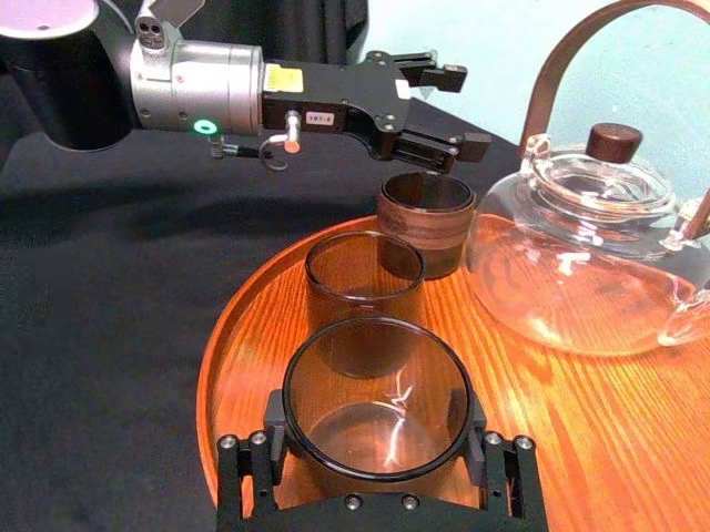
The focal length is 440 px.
> Check whether the distance from the camera to point (523, 362) exceeds 21 inches. True or false?
false
> If I'm looking through this camera, how far away is point (305, 245) (inches)? Round it. Just the number.
14
> Give the 3D distance separating the teapot at (588, 267) and the tray at (239, 367). I need it in inches. Round it. Just the number.
8
